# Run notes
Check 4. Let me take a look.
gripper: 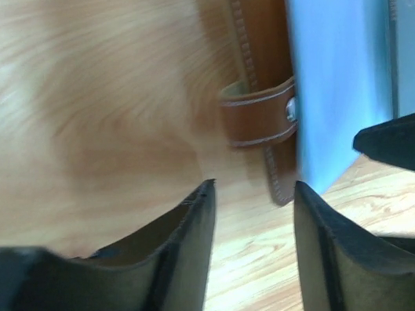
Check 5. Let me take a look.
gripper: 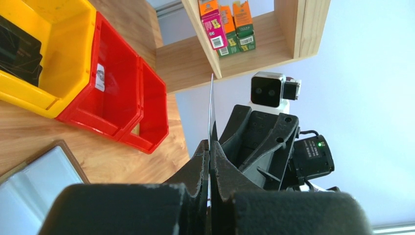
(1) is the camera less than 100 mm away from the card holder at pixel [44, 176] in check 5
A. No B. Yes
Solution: A
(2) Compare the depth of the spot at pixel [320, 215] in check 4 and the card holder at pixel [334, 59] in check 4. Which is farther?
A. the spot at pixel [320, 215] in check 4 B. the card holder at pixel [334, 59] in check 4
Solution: B
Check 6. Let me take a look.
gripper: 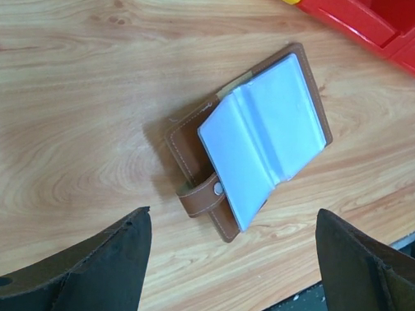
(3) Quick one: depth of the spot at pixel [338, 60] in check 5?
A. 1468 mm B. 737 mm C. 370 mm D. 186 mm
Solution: B
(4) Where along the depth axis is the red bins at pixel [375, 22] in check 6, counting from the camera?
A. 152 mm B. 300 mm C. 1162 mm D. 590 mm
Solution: B
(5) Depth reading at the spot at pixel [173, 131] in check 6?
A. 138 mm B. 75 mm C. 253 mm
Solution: C
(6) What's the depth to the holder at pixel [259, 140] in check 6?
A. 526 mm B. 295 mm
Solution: B
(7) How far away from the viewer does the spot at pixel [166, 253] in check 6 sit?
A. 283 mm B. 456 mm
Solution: A
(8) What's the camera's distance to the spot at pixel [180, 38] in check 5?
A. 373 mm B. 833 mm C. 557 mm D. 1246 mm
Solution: B
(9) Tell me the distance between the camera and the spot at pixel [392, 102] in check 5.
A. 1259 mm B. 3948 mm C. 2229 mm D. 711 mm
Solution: D
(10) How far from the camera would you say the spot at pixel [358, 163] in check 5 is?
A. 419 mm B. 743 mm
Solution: B
